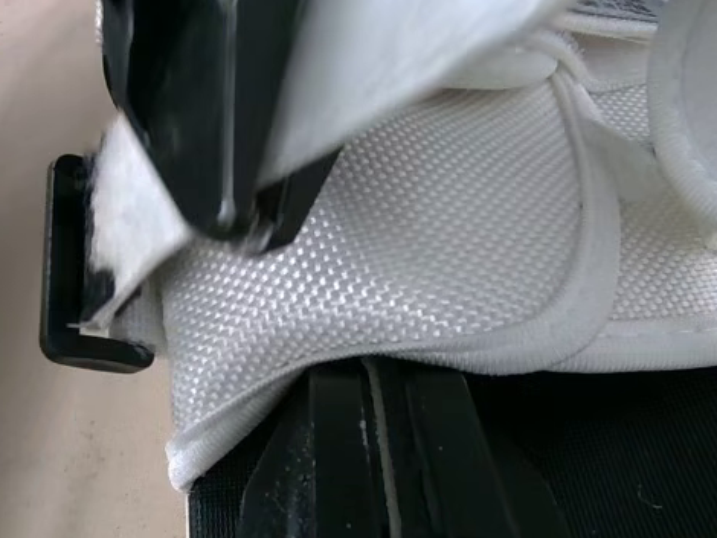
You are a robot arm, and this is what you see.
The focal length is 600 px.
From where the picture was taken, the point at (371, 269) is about 7.9 centimeters away.
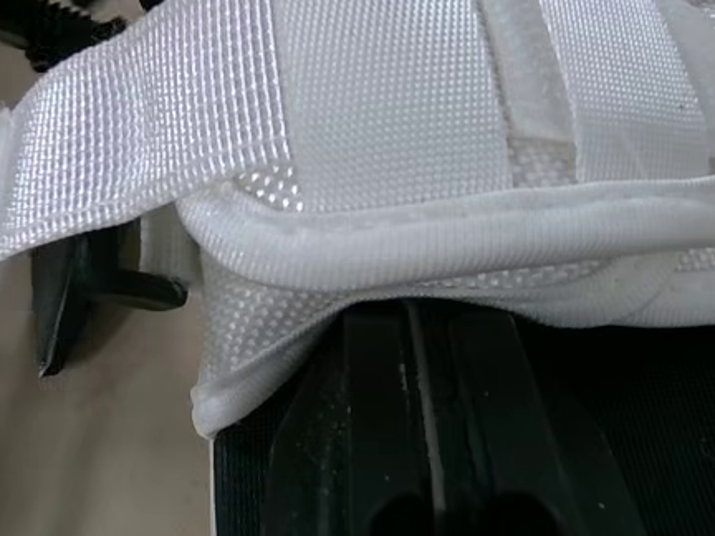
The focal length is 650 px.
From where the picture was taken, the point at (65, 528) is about 11.2 centimeters away.
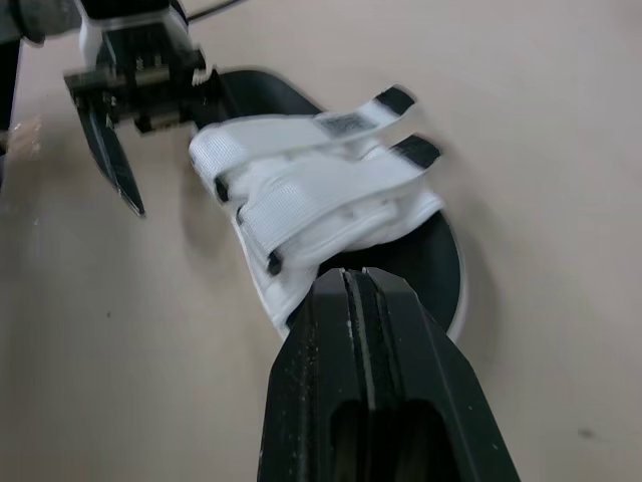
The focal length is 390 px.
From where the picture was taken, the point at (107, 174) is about 21.5 centimeters away.
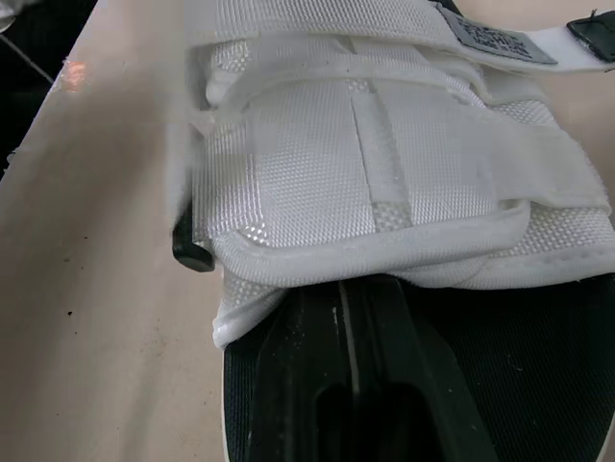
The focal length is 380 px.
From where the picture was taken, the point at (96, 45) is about 27.5 centimeters away.
